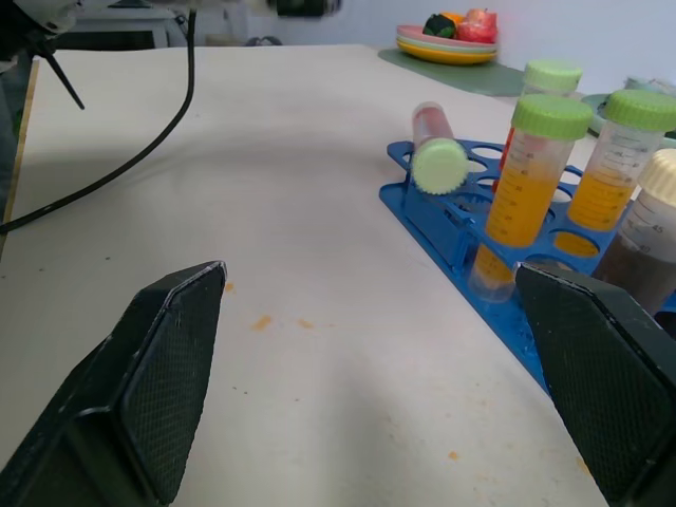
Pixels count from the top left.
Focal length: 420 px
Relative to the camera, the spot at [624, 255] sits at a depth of 167 millimeters.
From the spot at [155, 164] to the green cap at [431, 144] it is 249 millimeters.
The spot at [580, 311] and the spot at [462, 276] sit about 195 millimeters from each other.
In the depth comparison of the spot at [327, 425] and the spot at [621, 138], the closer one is the spot at [327, 425].
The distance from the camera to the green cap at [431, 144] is 255 millimeters.
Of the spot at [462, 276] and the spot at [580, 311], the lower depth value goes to the spot at [580, 311].
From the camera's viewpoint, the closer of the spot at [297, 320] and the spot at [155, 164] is the spot at [297, 320].
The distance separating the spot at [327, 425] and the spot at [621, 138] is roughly 211 millimeters.
